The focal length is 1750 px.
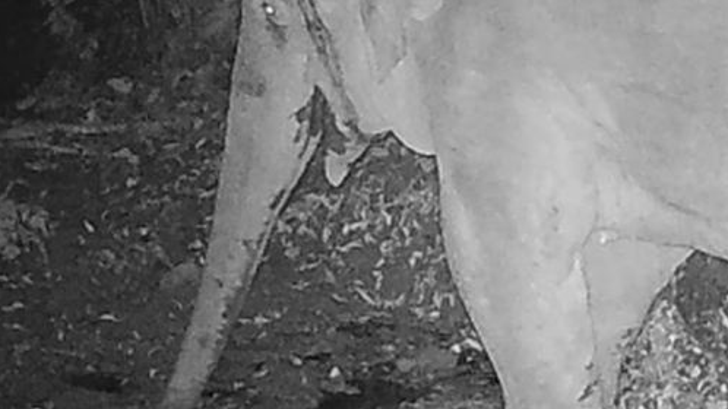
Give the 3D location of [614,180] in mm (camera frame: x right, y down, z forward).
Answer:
(656, -63, 4549)

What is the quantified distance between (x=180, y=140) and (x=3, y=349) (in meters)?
3.46

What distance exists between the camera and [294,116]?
5161 mm

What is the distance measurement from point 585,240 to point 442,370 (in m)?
2.13

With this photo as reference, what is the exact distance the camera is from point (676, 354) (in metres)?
5.83

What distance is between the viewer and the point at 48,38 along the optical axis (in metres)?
12.7

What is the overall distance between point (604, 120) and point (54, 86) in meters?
8.32

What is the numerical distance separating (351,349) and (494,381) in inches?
30.4

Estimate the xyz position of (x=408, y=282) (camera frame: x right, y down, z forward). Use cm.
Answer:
(20, 34, 770)

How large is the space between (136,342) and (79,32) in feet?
18.4

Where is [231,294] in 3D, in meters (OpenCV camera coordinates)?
(-0.40, 0.27, 5.31)

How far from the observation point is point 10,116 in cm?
1162

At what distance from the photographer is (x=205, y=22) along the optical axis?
10890 millimetres

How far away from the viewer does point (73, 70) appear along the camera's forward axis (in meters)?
12.3

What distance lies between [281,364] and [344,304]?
0.90 m

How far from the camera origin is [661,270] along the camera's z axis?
16.7 feet

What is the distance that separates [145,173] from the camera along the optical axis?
990 centimetres

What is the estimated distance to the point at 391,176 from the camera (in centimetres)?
845
